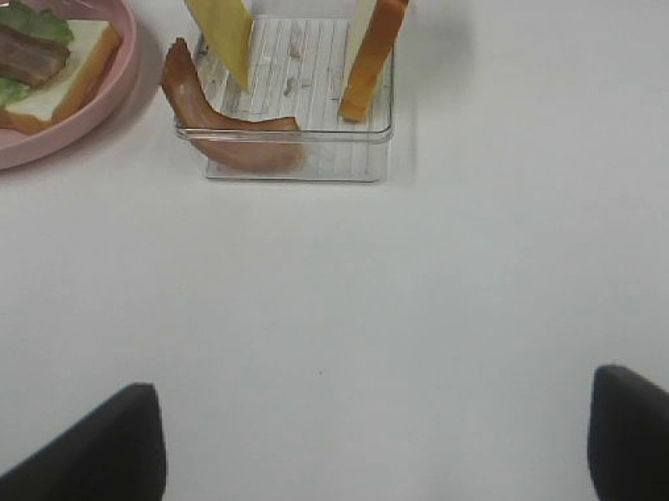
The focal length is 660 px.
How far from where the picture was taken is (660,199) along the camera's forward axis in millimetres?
409

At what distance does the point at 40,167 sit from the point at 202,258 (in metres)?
0.140

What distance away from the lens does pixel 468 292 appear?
0.378 meters

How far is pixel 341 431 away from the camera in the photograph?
33.6 cm

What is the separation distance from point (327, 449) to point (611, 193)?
0.240 m

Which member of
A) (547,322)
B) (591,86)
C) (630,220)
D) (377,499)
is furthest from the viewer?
(591,86)

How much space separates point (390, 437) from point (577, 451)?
93mm

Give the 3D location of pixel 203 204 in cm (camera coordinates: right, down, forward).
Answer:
(-8.4, -3.0, 42.7)

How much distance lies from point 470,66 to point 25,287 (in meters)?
0.337

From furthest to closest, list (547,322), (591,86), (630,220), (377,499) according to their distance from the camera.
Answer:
(591,86), (630,220), (547,322), (377,499)

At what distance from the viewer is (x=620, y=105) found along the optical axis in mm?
457

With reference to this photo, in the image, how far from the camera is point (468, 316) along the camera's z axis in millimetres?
369

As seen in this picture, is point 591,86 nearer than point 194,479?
No

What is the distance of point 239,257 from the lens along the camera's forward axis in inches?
15.83

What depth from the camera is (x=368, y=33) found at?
401 millimetres

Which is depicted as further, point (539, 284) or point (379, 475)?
point (539, 284)

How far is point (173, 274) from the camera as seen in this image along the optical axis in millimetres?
398

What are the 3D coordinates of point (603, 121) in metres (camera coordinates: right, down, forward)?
(0.186, -0.089, 0.450)

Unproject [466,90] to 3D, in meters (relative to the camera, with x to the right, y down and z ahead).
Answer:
(0.096, -0.117, 0.474)

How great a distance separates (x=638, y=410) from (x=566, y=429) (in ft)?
0.822

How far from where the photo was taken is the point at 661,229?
39.6cm

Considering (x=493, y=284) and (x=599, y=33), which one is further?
(x=599, y=33)

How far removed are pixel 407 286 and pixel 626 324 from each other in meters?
0.123
